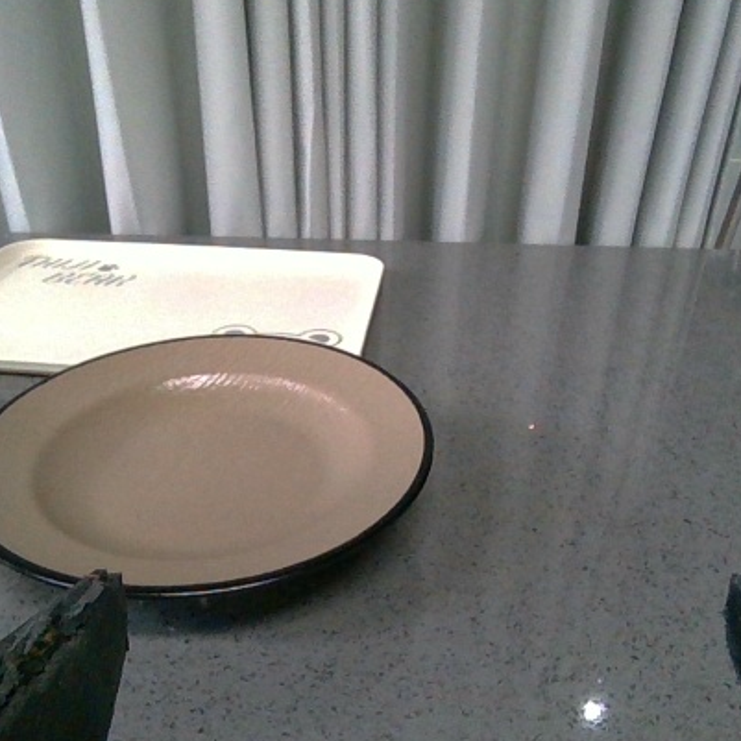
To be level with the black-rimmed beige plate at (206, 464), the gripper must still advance 10 inches.
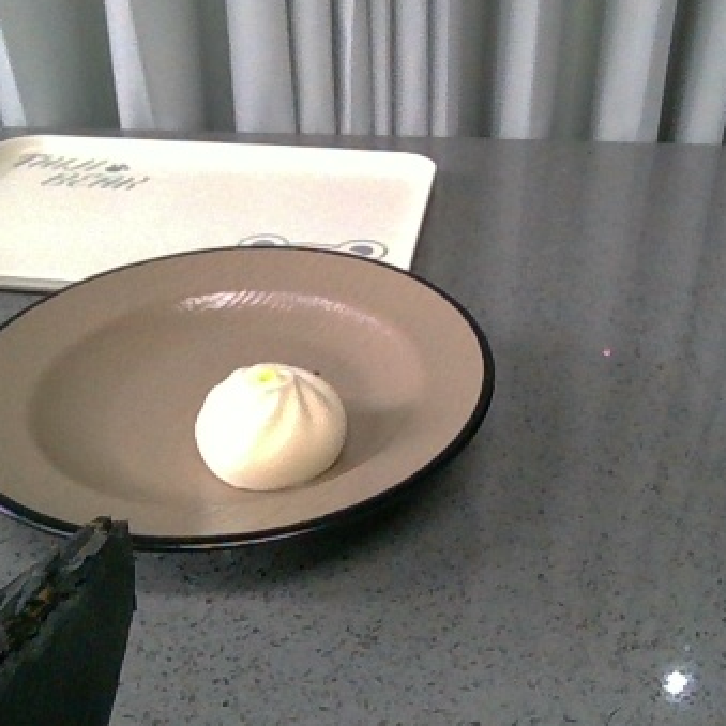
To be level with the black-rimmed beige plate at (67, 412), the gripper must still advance 9 inches.
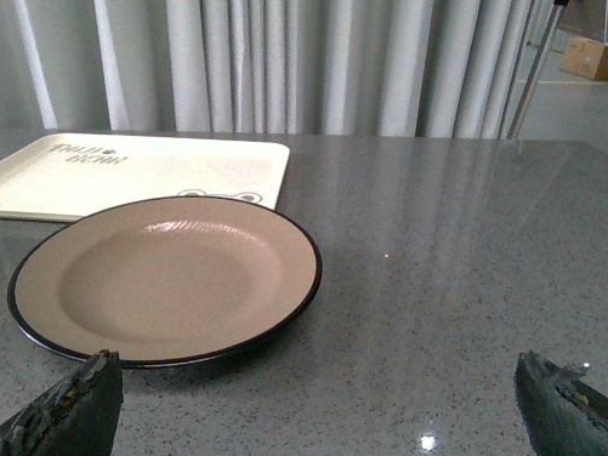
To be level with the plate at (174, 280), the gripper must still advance 10 inches.
